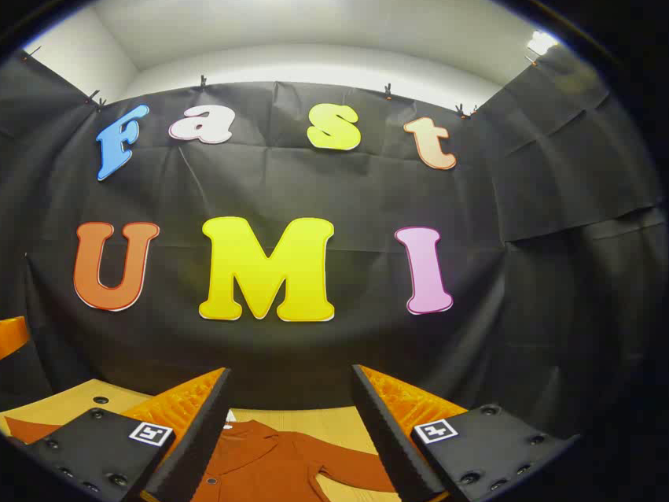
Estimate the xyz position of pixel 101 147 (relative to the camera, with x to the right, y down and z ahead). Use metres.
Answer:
(-0.814, -0.451, 0.533)

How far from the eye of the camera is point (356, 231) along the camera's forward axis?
2.419ft

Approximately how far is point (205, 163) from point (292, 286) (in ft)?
1.654

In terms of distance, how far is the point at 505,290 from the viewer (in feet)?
2.665

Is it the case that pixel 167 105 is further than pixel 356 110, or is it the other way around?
pixel 356 110

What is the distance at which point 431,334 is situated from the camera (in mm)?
735

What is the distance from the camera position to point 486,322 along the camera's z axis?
0.785 m

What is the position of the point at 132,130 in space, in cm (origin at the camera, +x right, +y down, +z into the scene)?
(-69.7, -51.8, 58.5)

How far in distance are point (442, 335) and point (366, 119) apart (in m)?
0.950

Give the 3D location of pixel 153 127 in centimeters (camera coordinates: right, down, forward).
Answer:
(-60.5, -50.9, 61.1)

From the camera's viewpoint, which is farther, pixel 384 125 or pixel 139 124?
pixel 384 125

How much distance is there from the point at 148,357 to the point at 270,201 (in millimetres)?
632

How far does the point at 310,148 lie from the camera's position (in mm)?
806

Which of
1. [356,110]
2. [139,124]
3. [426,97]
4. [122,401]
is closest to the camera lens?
[122,401]

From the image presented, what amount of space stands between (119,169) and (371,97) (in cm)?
107.1

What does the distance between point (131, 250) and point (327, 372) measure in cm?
68.1

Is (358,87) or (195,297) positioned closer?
(195,297)

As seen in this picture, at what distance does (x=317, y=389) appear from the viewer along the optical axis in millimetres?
636

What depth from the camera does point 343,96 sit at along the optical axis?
35.70 inches

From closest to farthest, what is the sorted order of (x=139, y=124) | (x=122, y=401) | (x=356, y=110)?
(x=122, y=401), (x=139, y=124), (x=356, y=110)

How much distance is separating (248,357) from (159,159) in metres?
0.734

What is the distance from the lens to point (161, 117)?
2.057ft

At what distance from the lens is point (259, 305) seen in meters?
0.613
